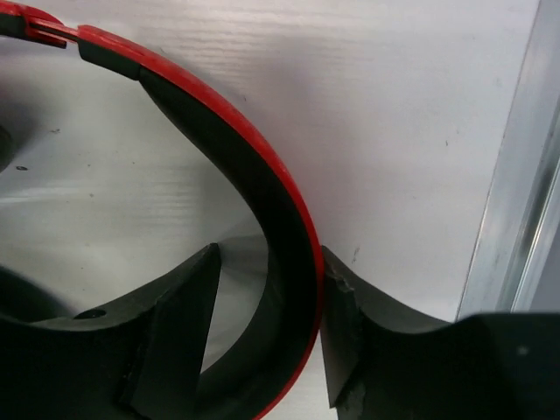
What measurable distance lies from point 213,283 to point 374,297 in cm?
7.0

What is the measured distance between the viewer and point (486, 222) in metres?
0.149

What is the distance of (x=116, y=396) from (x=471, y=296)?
0.159 meters

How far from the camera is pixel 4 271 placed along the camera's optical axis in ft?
0.498

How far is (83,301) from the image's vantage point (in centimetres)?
15.9

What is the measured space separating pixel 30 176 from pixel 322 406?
0.180m

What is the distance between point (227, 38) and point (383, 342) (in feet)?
0.365

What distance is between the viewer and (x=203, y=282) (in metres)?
0.121

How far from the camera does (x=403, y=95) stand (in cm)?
12.9

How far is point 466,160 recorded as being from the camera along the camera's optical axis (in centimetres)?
13.8

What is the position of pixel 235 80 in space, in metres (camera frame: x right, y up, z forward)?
(-0.016, 0.049, 0.125)

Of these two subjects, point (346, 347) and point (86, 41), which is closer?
point (346, 347)

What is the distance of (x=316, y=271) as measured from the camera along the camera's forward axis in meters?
0.123

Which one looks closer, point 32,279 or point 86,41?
point 86,41

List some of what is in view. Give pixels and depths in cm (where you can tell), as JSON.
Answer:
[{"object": "red band", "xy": [263, 175]}, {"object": "metal rail", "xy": [516, 201], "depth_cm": 15.3}]

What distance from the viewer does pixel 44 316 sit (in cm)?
15.9

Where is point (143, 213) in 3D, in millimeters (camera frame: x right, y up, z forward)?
(-57, 1, 144)

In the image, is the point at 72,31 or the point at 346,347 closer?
the point at 346,347
